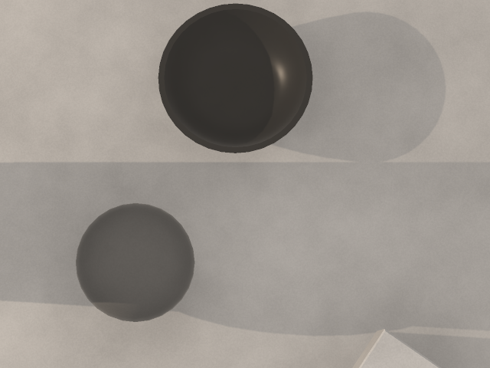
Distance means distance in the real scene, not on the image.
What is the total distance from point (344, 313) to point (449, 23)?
163 millimetres

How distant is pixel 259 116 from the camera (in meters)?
0.54

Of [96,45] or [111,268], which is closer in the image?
[111,268]

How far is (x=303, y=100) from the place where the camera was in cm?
52.1

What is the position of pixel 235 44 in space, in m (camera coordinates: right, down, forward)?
(-0.005, -0.072, 0.546)

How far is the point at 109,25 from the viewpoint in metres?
0.55

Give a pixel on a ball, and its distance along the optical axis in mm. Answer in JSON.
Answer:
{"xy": [135, 262], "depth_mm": 475}

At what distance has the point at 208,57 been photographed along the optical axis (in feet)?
1.79

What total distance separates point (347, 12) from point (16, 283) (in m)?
0.22

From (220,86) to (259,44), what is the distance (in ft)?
0.10

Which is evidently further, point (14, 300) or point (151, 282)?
point (14, 300)

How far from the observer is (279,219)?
0.54 meters

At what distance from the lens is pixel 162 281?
0.48 meters

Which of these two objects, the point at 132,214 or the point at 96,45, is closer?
the point at 132,214

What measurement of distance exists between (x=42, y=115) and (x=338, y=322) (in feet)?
0.61

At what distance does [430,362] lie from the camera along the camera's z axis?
491 millimetres

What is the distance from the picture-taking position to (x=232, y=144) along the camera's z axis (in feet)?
1.72

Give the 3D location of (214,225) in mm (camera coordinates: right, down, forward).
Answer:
(-15, 21, 535)
